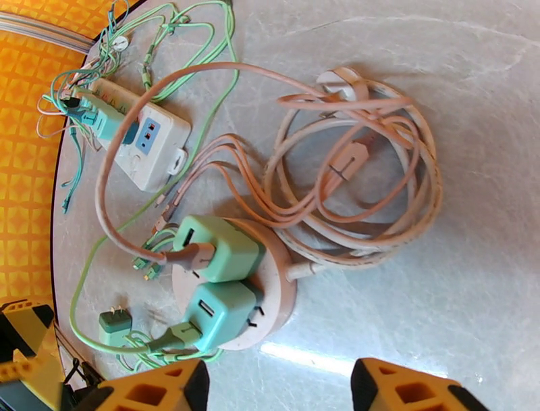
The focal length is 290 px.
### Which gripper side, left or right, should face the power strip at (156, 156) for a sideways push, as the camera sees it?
left

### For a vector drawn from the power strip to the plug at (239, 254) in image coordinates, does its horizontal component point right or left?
right

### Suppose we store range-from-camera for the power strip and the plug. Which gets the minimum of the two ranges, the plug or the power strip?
the plug

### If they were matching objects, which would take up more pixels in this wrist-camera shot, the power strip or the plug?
the plug

